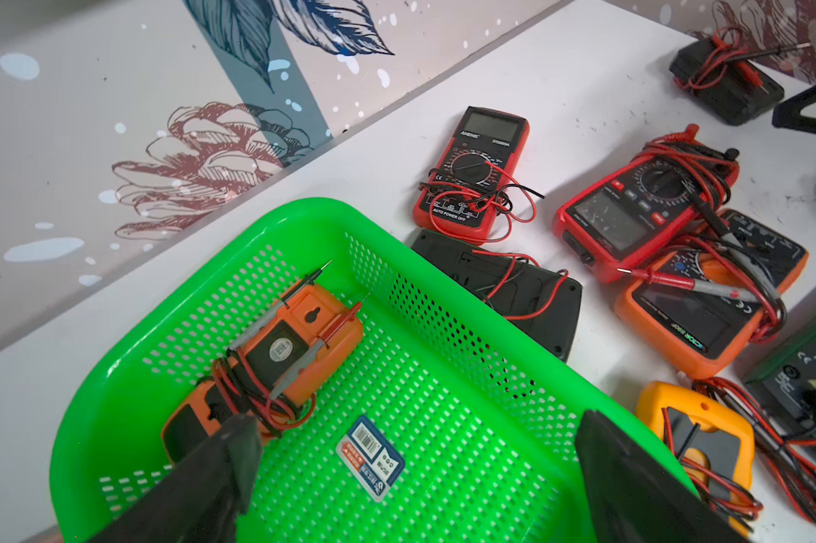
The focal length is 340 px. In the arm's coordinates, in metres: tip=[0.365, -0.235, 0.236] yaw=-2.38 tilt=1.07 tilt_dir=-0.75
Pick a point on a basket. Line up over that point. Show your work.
Basket: pixel (463, 436)
Where the gripper would land: (449, 462)
Gap right in the image ≈ 0.012 m
Gap up in the image ≈ 0.017 m
Image right, in the arm's axes = (cos(yaw), sin(yaw)) = (cos(-2.38), sin(-2.38)) = (-0.724, -0.690)
Image up, in the arm's axes = (-sin(yaw), cos(yaw)) = (0.690, -0.724)
Move = gap right * image right + gap up * image up = 0.012 * (-0.724, -0.690) + 0.017 * (0.690, -0.724) = (0.003, -0.021) m
Target = tip + move = (0.365, -0.235) + (0.003, -0.021) = (0.368, -0.256) m
Distance to move = sqrt(0.003^2 + (-0.021)^2) = 0.021 m
Lined up before the move (within 0.02 m)? 0.021 >= 0.02, so no
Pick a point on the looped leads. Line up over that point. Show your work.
Looped leads: pixel (255, 395)
Where the gripper would land: (449, 462)
Gap right in the image ≈ -0.151 m
Gap up in the image ≈ 0.043 m
Image right, in the arm's axes = (cos(yaw), sin(yaw)) = (cos(-2.38), sin(-2.38)) = (-0.724, -0.690)
Image up, in the arm's axes = (-sin(yaw), cos(yaw)) = (0.690, -0.724)
Move = gap right * image right + gap up * image up = -0.151 * (-0.724, -0.690) + 0.043 * (0.690, -0.724) = (0.139, 0.073) m
Target = tip + move = (0.365, -0.235) + (0.139, 0.073) = (0.504, -0.162) m
Distance to move = sqrt(0.139^2 + 0.073^2) = 0.157 m
Lined up before the move (within 0.02 m)? 0.157 >= 0.02, so no
